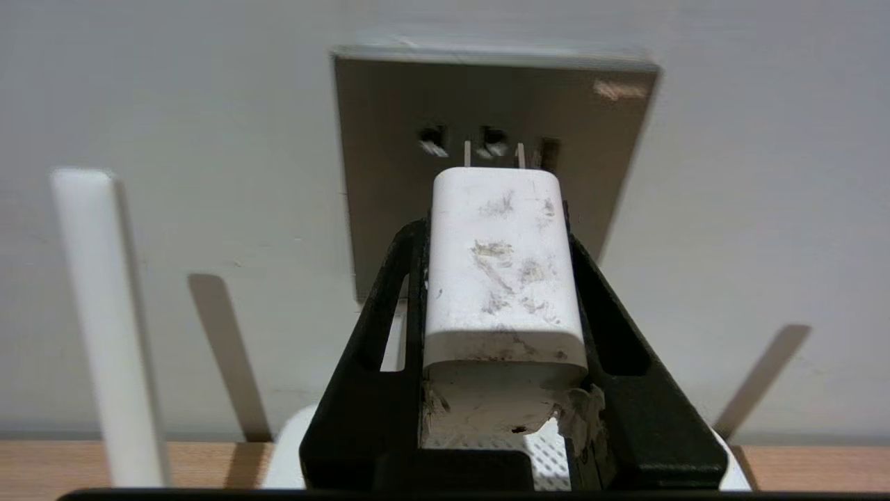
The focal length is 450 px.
Operator: Tell me whether the wall socket has to head closer to the camera or farther from the camera to reach the small white cube-shaped plastic adapter.
Robot: closer
Operator: Which vertical direction in the image is the small white cube-shaped plastic adapter from the wall socket? Answer up or down.
Robot: down
Operator: Does the small white cube-shaped plastic adapter come in wider than 1 cm?
Robot: Yes.
